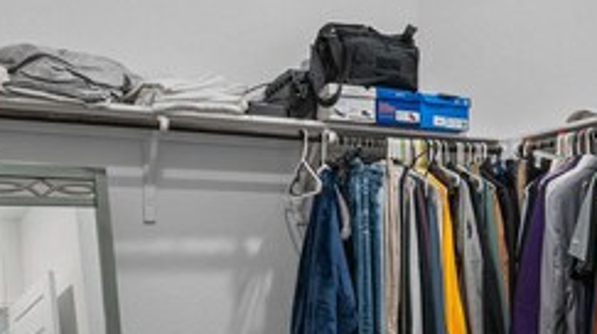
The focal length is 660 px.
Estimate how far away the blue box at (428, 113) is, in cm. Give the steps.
Endpoints: (374, 106), (470, 115)
Actual size ≈ 37.1 cm
Size in pixels = √((470 − 374)² + (115 − 106)²) = 96 px
Distance = focal length × actual size ÷ size in pixels = 660 × 37.1 ÷ 96 = 255.1 cm
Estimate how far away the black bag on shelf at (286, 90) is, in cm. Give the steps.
Endpoints: (248, 103), (316, 103)
Actual size ≈ 25.7 cm
Size in pixels = 316 − 248 = 68 px
Distance = focal length × actual size ÷ size in pixels = 660 × 25.7 ÷ 68 = 249.4 cm
